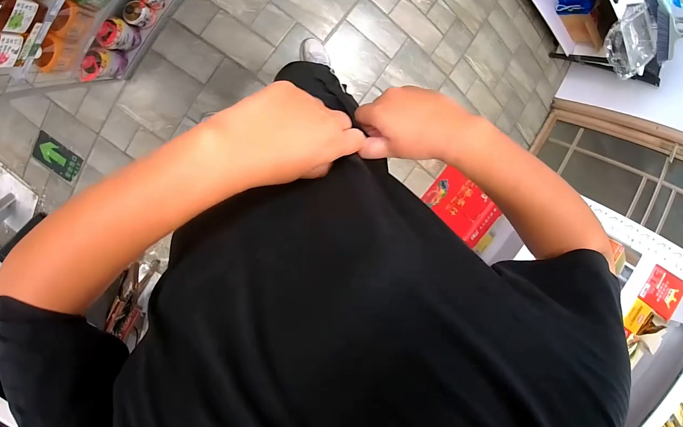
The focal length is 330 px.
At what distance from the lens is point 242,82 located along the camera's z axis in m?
1.268

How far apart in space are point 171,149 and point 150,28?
3.700 feet

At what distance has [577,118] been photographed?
1.681 metres

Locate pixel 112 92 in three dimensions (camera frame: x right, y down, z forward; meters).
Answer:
(-0.945, -0.478, 1.070)

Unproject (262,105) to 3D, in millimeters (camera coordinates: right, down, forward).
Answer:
(-61, -84, 246)

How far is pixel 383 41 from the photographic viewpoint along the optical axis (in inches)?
54.35

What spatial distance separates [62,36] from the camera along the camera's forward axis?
0.501 m

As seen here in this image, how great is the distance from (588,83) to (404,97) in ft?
7.012

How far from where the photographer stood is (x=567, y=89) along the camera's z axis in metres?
1.753

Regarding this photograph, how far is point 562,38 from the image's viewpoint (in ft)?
5.021

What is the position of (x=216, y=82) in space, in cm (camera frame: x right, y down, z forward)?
(-51.6, -53.7, 123.5)

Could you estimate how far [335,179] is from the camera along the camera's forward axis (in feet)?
1.005

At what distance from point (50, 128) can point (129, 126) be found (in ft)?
1.442

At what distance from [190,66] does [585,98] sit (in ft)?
7.607

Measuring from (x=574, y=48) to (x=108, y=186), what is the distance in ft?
7.861

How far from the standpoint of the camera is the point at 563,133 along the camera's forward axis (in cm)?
175.1

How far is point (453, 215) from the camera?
1516 millimetres
